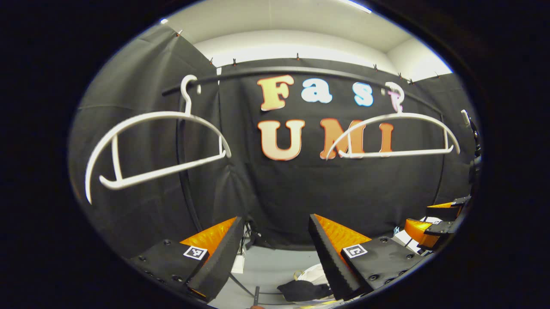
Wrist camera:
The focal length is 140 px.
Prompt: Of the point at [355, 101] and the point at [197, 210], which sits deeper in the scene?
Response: That's the point at [355, 101].

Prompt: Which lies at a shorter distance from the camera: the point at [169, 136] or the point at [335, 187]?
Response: The point at [169, 136] sits closer.

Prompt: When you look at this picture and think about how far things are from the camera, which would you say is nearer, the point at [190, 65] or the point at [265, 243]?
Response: The point at [190, 65] is closer to the camera.

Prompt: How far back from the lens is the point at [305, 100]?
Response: Somewhere near 32.8 in.

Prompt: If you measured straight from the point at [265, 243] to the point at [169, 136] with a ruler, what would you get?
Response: Roughly 49.0 in.

